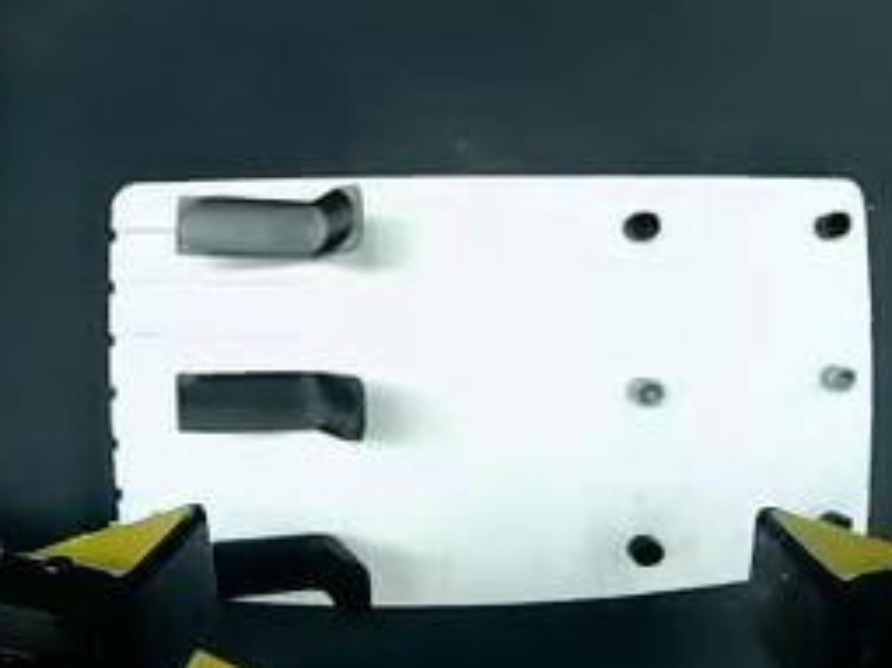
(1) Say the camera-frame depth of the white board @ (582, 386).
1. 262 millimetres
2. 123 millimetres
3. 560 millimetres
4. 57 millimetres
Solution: 1.
